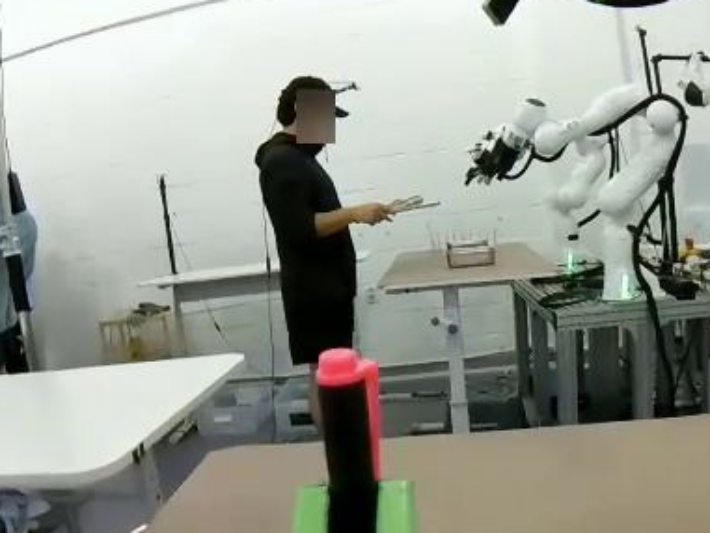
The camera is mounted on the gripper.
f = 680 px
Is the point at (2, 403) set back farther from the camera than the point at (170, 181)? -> no
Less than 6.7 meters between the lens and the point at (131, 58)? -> yes
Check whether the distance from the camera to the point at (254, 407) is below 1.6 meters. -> no
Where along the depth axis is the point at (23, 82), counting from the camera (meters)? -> 4.26
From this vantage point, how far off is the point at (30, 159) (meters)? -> 4.30
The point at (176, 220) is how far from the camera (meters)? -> 4.20
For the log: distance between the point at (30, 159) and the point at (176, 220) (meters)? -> 1.20
